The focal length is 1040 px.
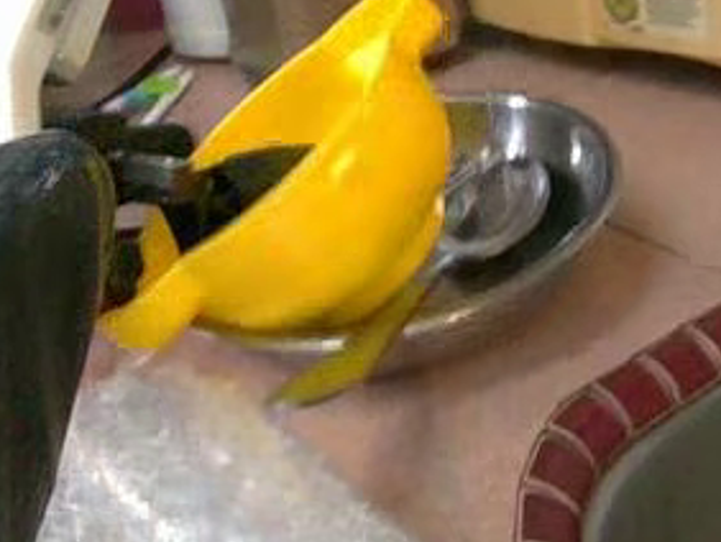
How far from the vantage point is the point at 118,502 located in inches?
8.54

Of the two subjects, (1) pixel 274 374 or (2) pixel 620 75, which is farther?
(2) pixel 620 75

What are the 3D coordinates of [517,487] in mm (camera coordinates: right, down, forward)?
(40, 55, 276)

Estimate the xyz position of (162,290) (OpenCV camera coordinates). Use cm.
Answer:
(-5.6, 0.5, 29.0)

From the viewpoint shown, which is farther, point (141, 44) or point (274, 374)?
point (141, 44)

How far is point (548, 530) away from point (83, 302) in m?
0.195

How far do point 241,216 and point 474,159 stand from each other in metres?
0.124

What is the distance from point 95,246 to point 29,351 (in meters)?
0.019

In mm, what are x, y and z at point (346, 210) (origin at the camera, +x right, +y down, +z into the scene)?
(-4, -17, 283)

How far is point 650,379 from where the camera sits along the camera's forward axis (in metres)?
0.305

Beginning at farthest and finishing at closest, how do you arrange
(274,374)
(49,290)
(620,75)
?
(620,75), (274,374), (49,290)

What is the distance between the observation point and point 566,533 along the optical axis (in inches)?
10.58

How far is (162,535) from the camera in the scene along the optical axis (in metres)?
0.207

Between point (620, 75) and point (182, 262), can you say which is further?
point (620, 75)

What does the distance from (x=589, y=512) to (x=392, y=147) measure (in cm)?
11.0

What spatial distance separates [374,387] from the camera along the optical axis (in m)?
0.320

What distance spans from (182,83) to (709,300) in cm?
37.8

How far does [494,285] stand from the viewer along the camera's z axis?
1.005ft

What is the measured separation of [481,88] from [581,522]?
0.287 metres

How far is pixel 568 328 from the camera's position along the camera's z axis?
32.9 cm

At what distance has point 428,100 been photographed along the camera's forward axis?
292mm

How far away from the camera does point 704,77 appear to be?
1.537 feet

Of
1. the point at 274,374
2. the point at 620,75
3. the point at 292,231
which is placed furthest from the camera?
the point at 620,75
